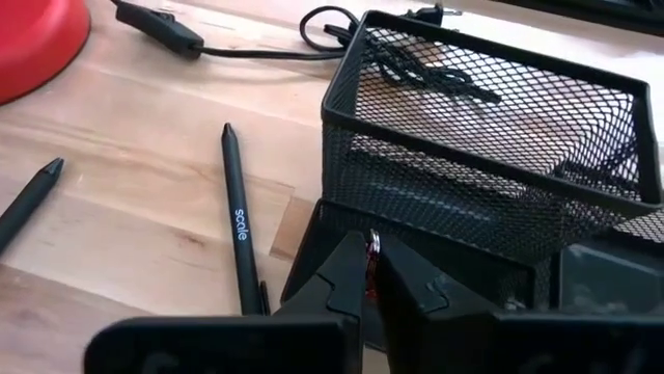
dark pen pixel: 238,224
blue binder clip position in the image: not found
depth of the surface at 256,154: 8.6 in
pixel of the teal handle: not in the image
